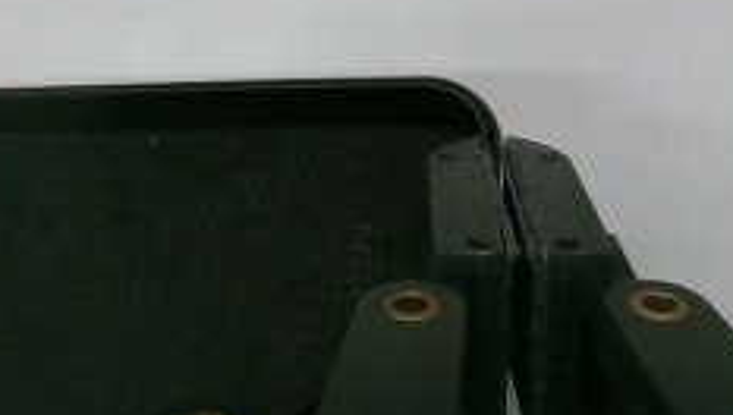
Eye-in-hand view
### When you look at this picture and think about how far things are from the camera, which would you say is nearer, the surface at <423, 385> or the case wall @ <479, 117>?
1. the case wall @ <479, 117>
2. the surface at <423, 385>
2. the surface at <423, 385>

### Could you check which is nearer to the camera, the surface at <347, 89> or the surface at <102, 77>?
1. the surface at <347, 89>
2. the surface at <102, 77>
1. the surface at <347, 89>

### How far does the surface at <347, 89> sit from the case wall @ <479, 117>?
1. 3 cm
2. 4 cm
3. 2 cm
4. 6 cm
3. 2 cm

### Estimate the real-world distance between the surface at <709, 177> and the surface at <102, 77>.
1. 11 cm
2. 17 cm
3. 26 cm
2. 17 cm

